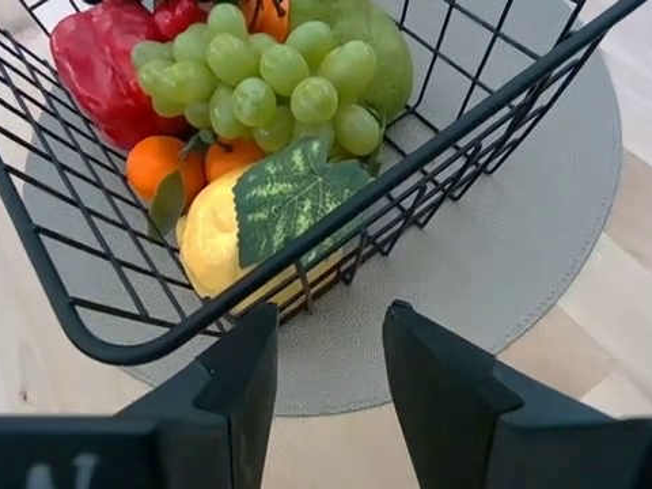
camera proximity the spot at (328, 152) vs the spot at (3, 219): the spot at (328, 152)
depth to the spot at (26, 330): 24.3 centimeters
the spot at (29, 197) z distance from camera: 28.0 centimeters
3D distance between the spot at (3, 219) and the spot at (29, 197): 2.2 centimeters
